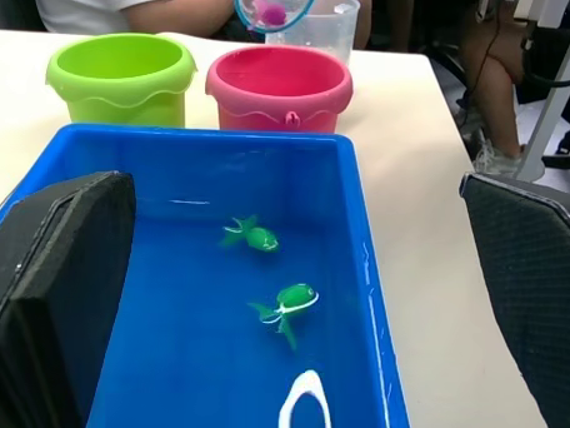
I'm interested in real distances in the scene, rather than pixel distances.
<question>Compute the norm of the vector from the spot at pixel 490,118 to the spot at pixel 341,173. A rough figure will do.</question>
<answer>~1284 millimeters</answer>
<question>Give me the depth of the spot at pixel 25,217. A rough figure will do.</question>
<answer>~68 millimeters</answer>
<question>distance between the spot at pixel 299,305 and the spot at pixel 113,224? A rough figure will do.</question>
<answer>~208 millimeters</answer>
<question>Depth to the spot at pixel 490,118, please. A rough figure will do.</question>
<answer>~1418 millimeters</answer>
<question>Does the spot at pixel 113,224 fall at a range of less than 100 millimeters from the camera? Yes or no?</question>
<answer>yes</answer>
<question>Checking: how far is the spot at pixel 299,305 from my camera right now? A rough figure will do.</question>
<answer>~279 millimeters</answer>
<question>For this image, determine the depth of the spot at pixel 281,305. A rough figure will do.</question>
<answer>~280 millimeters</answer>
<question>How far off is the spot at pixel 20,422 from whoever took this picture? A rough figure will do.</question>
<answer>~60 millimeters</answer>
